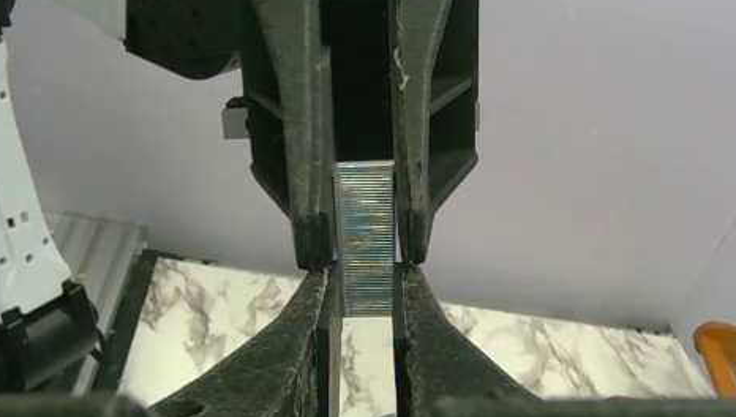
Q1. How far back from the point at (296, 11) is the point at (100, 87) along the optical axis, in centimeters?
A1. 58.5 cm.

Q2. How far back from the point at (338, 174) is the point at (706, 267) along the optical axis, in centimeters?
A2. 78.8 cm.

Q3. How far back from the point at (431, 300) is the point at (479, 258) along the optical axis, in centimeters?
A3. 78.5 cm.

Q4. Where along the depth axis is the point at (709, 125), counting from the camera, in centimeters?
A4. 81.5 cm.

